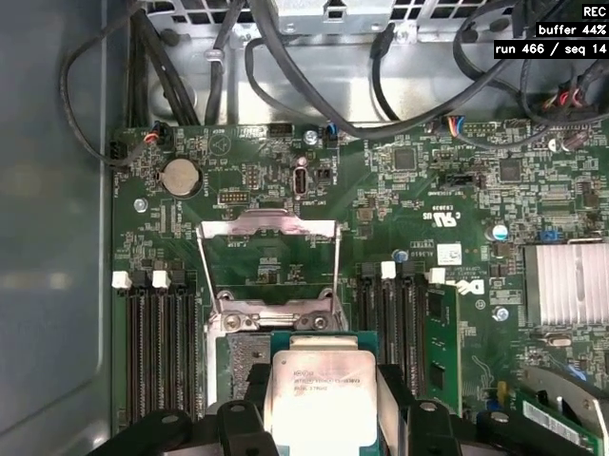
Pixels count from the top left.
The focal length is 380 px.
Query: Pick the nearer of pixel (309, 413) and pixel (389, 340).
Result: Pixel (309, 413)
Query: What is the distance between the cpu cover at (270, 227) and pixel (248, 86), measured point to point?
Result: Approximately 8.9 cm
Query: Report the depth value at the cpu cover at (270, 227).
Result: Approximately 20.4 cm
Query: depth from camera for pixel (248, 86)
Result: Approximately 22.6 cm
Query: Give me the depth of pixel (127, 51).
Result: Approximately 22.5 cm
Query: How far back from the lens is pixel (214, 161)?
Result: Approximately 20.9 cm
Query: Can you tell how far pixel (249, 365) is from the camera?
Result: Approximately 19.5 cm
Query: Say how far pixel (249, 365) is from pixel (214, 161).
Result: Approximately 11.1 cm
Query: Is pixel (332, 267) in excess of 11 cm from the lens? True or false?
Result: True
